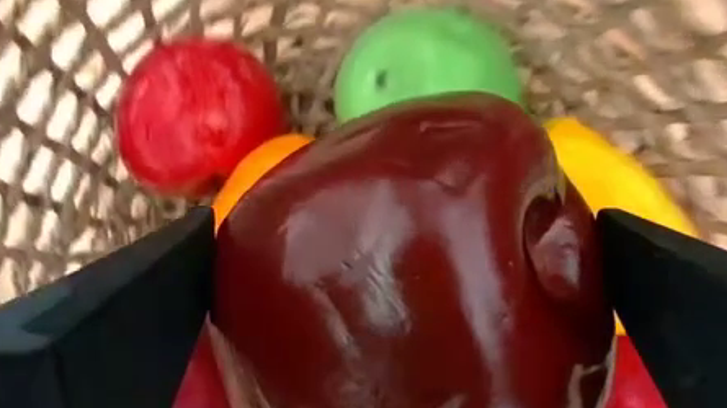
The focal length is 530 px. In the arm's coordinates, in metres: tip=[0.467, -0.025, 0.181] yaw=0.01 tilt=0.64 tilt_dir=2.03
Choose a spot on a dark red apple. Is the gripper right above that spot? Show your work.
Dark red apple: at (412, 312)
Spot straight below the gripper: (413, 226)
Error right in the picture ~ 0.006 m
Error up in the picture ~ -0.013 m
Picture right, in the arm's axes = (cos(yaw), sin(yaw)) = (cos(0.01), sin(0.01)) = (1.000, 0.010)
Picture up, in the arm's axes = (-sin(yaw), cos(yaw)) = (-0.010, 1.000)
Move = error right * picture right + error up * picture up = 0.006 * (1.000, 0.010) + (-0.013) * (-0.010, 1.000) = (0.006, -0.013) m
New position = tip + move = (0.467, -0.025) + (0.006, -0.013) = (0.473, -0.038) m
Distance to move = sqrt(0.006**2 + (-0.013)**2) = 0.014 m
Lined up (within 0.02 m)? 0.014 < 0.02, so yes
